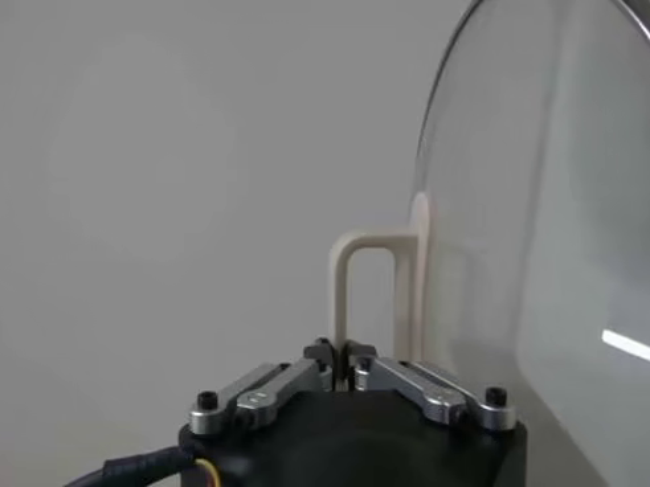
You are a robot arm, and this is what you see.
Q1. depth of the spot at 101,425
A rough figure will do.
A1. 65 centimeters

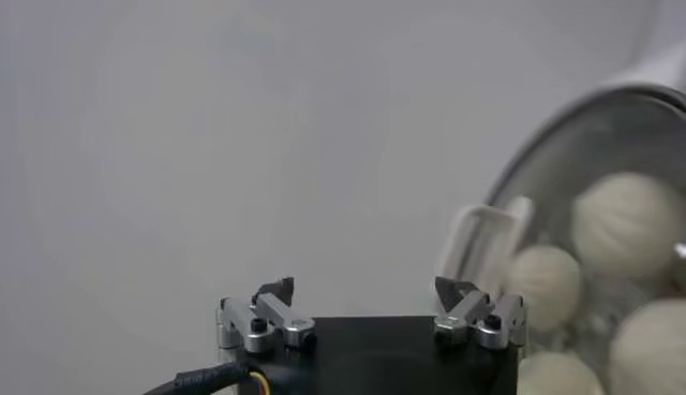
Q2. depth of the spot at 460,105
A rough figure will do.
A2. 57 centimeters

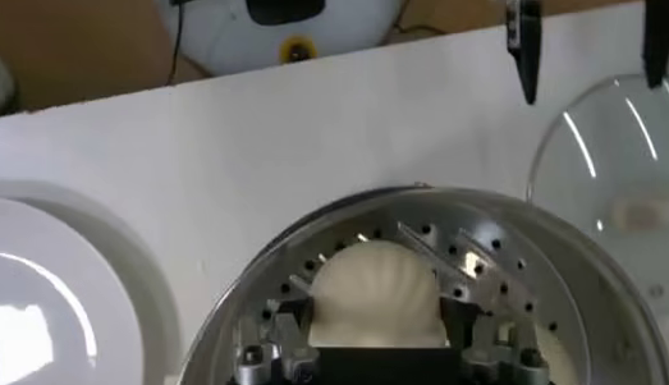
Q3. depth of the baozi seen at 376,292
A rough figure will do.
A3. 22 centimeters

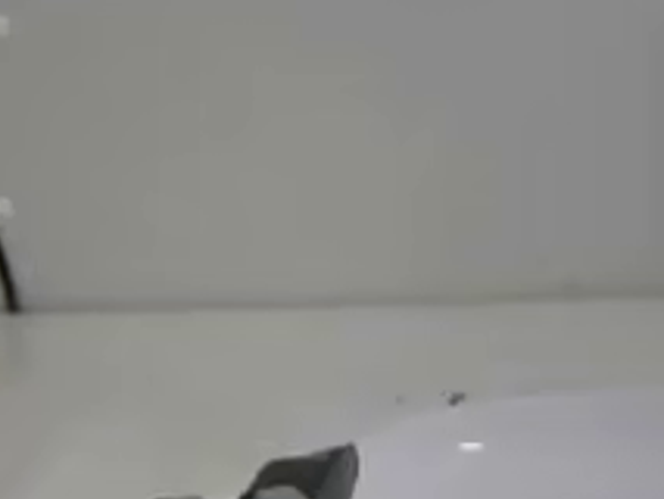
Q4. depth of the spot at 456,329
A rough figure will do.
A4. 59 centimeters

